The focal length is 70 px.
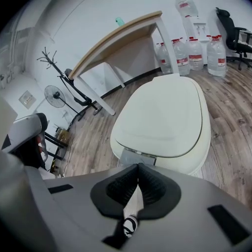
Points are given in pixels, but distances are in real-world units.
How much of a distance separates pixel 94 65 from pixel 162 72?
1.301 meters

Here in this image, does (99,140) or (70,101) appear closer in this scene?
(99,140)

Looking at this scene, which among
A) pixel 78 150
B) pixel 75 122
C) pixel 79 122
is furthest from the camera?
pixel 75 122

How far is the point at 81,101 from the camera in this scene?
1.578 m

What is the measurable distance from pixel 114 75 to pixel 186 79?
1.848 m

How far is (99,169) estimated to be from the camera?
0.757 m

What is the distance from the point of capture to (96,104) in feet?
7.500

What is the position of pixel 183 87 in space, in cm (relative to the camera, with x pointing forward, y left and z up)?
(15.4, -14.9, 10.5)

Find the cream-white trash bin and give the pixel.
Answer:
(201, 148)

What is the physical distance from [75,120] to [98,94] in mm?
1559

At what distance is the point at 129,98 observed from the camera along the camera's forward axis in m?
1.297

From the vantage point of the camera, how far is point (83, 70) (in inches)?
29.09

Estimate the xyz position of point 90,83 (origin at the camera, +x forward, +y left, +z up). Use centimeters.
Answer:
(192.5, 103.6, 119.9)

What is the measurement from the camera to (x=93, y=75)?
1.725 meters

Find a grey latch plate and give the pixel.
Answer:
(137, 157)

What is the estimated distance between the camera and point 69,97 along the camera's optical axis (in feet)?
7.762

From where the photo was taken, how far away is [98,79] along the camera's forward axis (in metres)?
1.806

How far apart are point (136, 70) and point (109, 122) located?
132.9 cm

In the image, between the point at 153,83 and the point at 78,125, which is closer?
the point at 153,83
